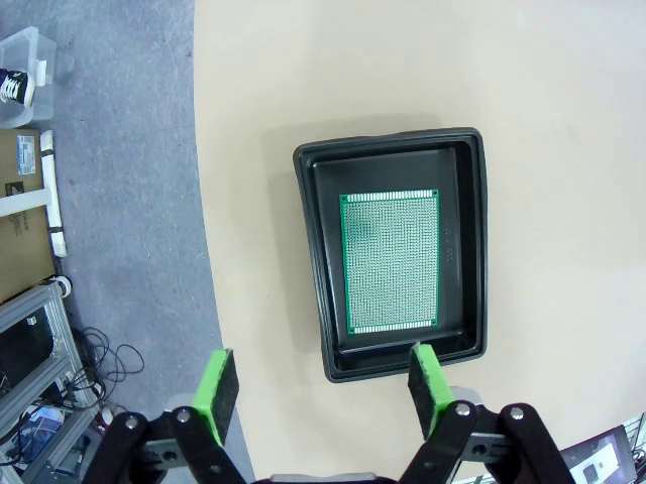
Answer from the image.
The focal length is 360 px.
Would the thin green board @ (389, 227) go between two walls 5 centimetres apart?

no

